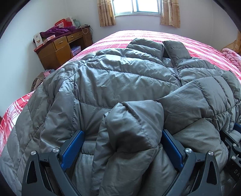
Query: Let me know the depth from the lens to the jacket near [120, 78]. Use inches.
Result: 4.4 in
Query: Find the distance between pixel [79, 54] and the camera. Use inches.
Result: 13.3 in
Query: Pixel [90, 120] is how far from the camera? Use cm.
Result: 9.6 cm
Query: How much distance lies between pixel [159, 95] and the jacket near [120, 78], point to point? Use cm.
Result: 5.1 cm
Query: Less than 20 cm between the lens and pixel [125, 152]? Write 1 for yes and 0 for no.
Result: 1
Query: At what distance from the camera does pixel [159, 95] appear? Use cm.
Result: 10.2 cm
